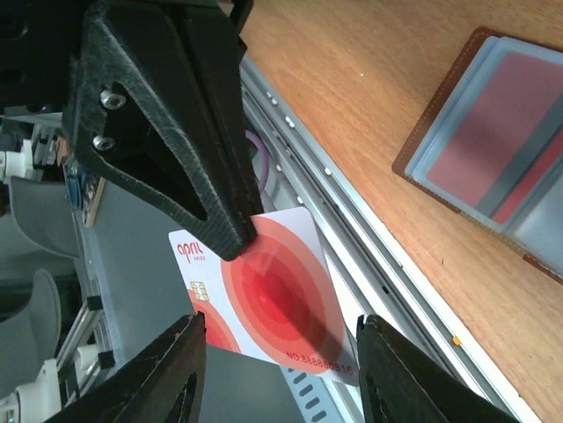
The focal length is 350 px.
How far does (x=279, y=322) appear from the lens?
114 mm

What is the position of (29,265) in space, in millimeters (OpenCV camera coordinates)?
(-2025, 460, 2777)

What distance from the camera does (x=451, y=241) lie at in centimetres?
22.3

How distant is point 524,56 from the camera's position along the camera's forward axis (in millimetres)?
189

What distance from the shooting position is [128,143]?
0.13 meters

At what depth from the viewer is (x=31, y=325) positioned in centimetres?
126.8

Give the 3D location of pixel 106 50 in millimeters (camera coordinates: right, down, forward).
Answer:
(-47, -43, 94)

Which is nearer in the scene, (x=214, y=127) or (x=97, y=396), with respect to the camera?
(x=97, y=396)

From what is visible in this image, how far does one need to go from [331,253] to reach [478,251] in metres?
0.11

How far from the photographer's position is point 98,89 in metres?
0.10

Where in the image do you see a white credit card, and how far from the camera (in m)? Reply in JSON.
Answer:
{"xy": [274, 292], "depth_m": 0.111}

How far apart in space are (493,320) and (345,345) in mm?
153

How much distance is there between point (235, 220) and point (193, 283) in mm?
55

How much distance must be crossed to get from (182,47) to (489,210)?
0.19 meters

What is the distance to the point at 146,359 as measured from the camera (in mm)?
66

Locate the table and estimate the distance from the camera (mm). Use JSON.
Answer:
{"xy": [352, 106], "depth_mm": 283}

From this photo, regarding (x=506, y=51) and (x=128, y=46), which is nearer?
(x=128, y=46)

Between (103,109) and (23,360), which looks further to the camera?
(23,360)

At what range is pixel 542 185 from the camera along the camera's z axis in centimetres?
18.2

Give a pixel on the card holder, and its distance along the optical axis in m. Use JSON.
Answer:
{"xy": [493, 115], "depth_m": 0.199}
